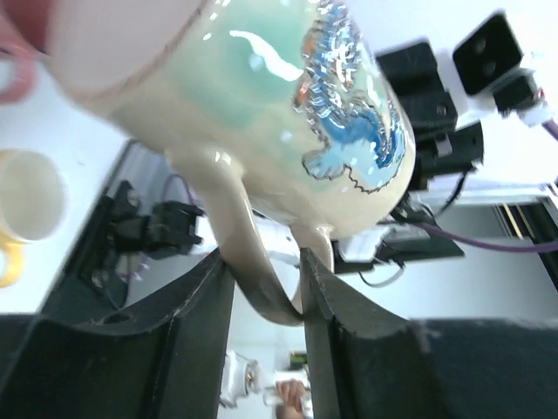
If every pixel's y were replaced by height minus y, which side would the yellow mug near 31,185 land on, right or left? Left.
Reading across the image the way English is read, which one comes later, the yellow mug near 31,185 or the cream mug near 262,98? The cream mug.
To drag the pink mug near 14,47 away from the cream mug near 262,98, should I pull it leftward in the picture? Yes.
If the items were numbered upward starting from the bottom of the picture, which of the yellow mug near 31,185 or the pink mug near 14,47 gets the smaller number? The yellow mug.
